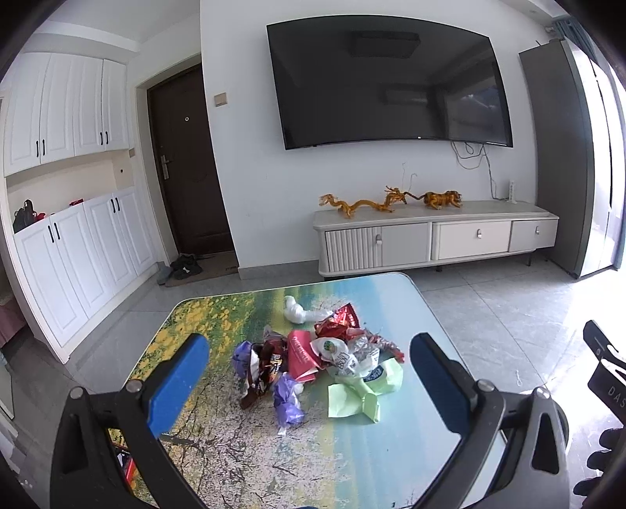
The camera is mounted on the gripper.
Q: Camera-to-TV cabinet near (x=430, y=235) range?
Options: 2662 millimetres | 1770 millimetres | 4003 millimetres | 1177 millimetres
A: 1177 millimetres
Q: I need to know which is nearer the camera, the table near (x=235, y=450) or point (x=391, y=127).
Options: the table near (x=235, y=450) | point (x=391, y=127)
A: the table near (x=235, y=450)
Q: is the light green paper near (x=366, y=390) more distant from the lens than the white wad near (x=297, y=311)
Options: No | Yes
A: No
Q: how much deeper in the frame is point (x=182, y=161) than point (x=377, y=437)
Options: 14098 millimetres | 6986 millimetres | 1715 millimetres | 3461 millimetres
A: 1715 millimetres
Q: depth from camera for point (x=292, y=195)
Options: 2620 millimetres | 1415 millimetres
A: 1415 millimetres
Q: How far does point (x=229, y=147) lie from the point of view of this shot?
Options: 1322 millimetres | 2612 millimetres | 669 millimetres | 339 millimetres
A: 1322 millimetres
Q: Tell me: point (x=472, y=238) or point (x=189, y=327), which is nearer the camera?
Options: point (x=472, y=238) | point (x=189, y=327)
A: point (x=189, y=327)
